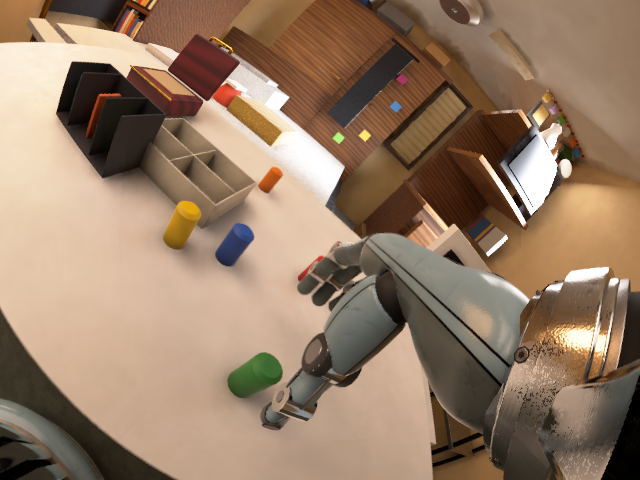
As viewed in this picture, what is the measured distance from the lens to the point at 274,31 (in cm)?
253.6

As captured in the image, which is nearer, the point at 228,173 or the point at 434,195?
the point at 228,173

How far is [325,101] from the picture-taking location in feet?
8.680

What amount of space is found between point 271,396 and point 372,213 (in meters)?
2.977

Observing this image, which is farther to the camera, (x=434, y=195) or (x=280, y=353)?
(x=434, y=195)

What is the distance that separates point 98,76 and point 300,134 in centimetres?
240.1

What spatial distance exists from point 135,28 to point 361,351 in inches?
98.83

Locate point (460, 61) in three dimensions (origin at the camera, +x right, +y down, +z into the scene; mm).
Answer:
(1738, -2209, 2280)

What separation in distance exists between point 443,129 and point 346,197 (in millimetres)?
1568

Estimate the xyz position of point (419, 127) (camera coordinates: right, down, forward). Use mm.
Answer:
(1225, -1385, 2774)

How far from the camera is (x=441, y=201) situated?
8.934ft

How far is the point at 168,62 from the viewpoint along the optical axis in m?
1.250

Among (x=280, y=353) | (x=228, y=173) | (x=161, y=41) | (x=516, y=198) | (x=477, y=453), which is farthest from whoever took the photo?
(x=516, y=198)

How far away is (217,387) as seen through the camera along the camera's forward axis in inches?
7.55

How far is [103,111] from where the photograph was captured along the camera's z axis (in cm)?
20.1

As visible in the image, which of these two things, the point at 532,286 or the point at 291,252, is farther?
the point at 532,286

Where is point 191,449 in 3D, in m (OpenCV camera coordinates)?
(-0.100, 0.163, 0.133)

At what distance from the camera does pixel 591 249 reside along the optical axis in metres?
1.122

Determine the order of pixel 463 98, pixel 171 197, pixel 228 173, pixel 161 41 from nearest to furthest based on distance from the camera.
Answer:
pixel 171 197, pixel 228 173, pixel 161 41, pixel 463 98

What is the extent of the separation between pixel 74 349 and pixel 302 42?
331.3 cm

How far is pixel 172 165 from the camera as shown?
0.943 feet

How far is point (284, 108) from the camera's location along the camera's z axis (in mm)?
2744

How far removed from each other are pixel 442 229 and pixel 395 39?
7.323 feet
